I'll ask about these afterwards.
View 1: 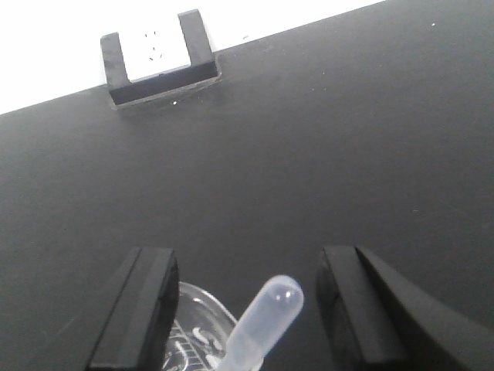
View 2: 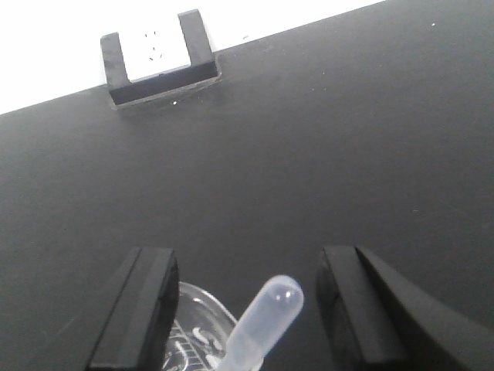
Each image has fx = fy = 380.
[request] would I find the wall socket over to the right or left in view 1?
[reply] left
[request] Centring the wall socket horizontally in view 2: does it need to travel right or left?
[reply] right
